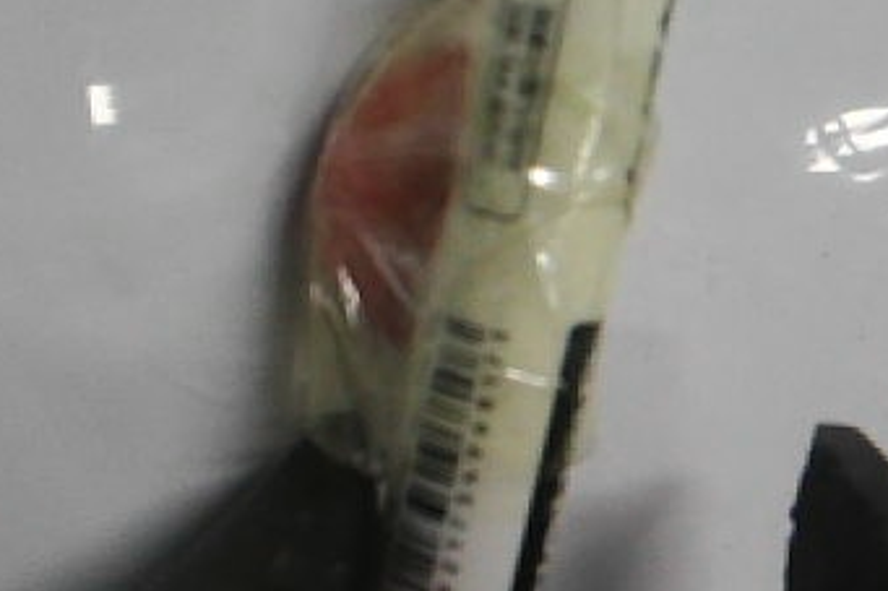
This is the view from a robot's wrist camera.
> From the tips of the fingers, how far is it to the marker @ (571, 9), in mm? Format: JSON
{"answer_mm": 49}
